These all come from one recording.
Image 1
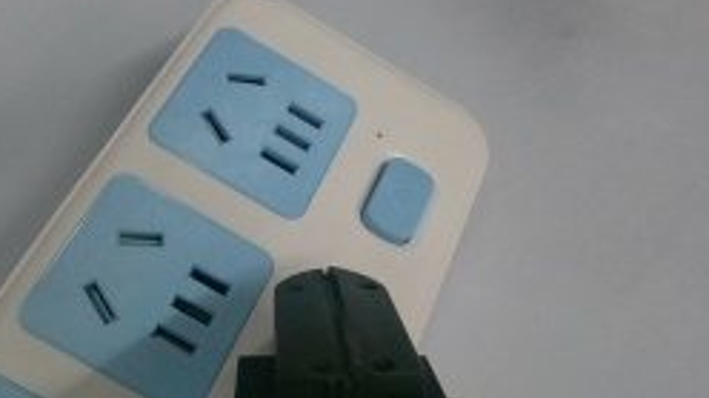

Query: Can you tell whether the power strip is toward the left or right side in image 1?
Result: left
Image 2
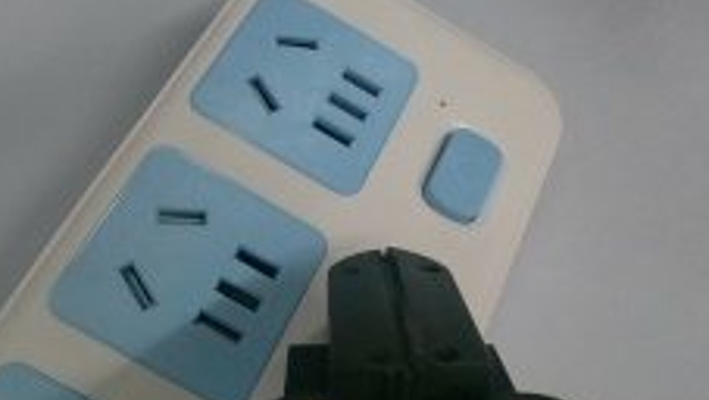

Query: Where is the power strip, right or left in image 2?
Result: left
